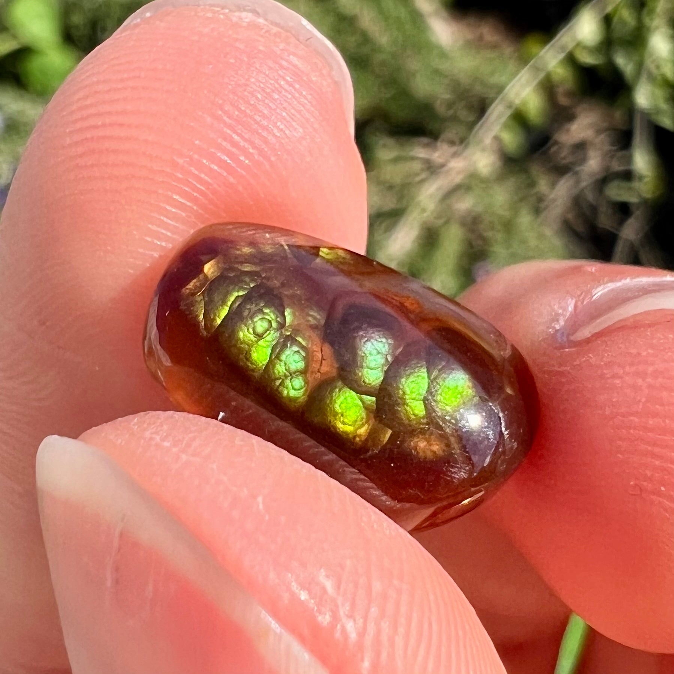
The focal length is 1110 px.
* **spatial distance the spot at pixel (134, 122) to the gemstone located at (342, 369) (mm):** 14
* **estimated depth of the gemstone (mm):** 43
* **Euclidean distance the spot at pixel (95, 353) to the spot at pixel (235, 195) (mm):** 9
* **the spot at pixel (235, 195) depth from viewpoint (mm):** 49
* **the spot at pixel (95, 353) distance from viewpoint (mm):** 49
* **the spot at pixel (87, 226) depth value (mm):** 47
